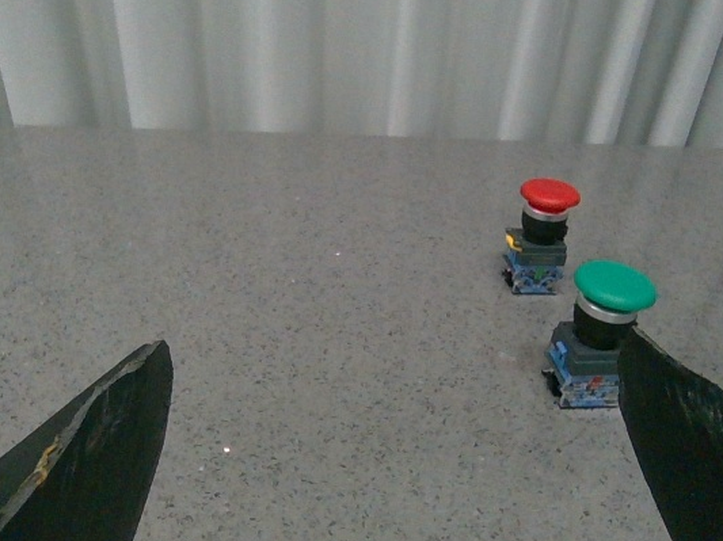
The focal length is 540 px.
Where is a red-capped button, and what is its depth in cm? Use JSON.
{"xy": [551, 197], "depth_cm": 35.1}
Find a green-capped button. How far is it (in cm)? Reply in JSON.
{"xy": [612, 285], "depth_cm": 26.3}
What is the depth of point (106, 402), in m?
0.078
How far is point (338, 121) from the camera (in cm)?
67.9
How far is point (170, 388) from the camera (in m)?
0.098
